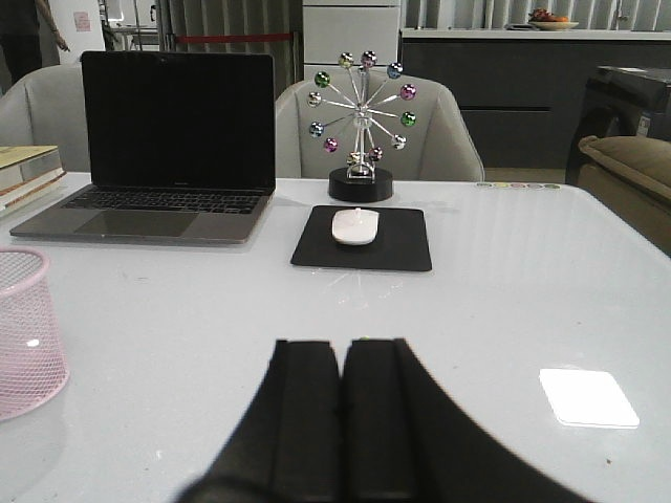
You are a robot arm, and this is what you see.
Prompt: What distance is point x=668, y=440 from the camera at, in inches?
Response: 14 inches or so.

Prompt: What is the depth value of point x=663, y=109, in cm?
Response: Looks like 159 centimeters.

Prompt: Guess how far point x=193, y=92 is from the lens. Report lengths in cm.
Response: About 80 centimeters from the camera.

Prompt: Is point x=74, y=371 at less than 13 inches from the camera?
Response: no

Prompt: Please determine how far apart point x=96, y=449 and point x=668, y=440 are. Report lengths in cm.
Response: 39 centimeters

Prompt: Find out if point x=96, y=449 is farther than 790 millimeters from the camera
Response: no

